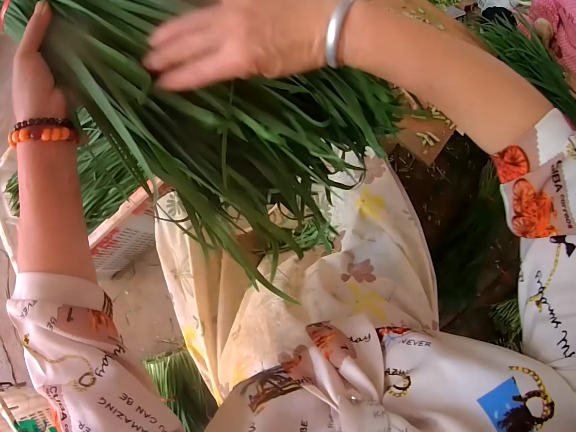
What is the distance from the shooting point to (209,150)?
0.260 metres

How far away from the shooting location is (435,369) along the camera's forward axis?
0.175 metres

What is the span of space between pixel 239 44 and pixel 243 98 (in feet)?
0.234

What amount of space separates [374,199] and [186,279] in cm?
31.7

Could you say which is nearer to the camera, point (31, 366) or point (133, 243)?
point (31, 366)

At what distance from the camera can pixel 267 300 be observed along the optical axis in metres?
0.401

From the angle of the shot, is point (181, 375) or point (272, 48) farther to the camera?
point (181, 375)

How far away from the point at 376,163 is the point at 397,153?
50.6 centimetres

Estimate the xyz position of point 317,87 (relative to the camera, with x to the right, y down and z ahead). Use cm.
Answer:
(2.9, -10.7, 25.2)

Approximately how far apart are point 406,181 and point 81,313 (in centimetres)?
99.4

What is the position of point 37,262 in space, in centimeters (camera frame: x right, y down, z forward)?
(-17.9, 3.1, 17.5)

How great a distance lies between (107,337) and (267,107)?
22.0 cm

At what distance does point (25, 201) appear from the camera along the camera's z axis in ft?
0.562

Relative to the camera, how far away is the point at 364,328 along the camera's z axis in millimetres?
261

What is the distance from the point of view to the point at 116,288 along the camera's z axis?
0.940 metres

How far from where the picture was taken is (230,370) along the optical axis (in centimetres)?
37.8

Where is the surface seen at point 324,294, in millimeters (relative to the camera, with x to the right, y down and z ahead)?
(46, 91, 368)

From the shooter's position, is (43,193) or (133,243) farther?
(133,243)

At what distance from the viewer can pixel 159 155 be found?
225 mm

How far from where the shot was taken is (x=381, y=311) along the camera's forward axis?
332mm

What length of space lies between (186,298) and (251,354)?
17.5 cm
